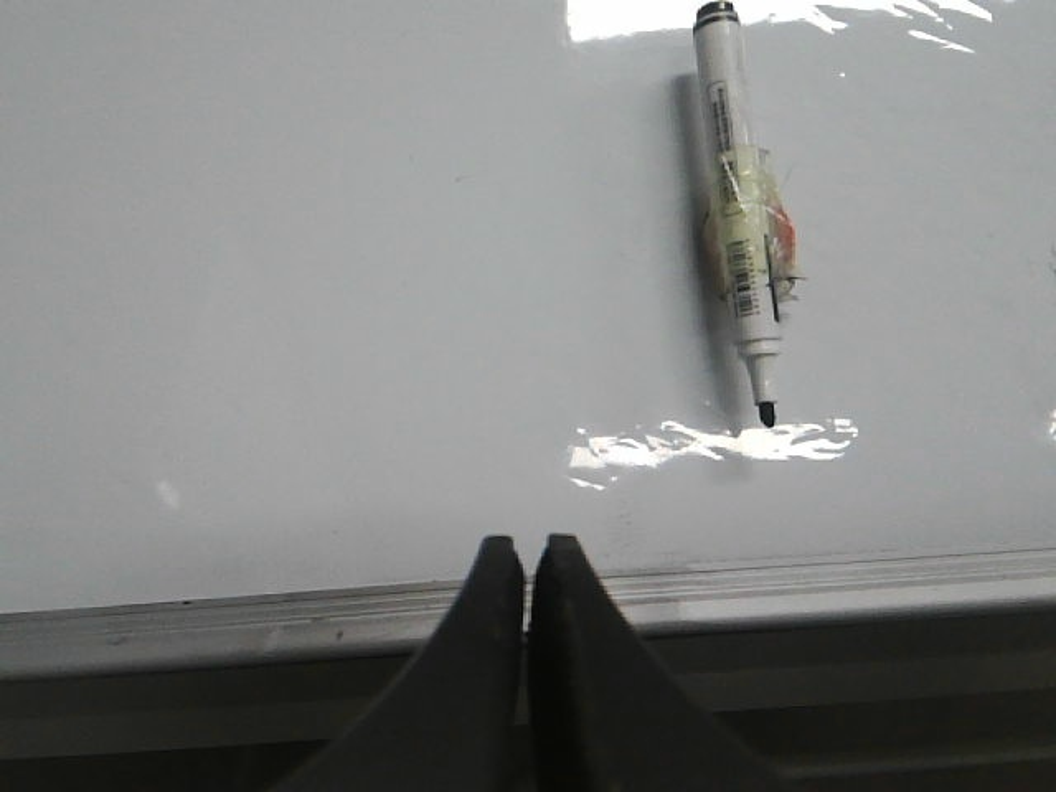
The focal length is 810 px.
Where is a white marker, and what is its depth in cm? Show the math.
Position in the image: (738, 210)
Edge pixels: (709, 217), (770, 211)
Span in the image = sqrt((770 - 709)^2 + (217 - 211)^2) = 61 px
Real span: about 1.9 cm
Depth = focal length * real span / span in the image = 810 * 1.9 / 61 = 25.2 cm
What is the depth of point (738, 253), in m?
0.25
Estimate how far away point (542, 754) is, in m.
0.10
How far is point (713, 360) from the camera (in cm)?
27.0
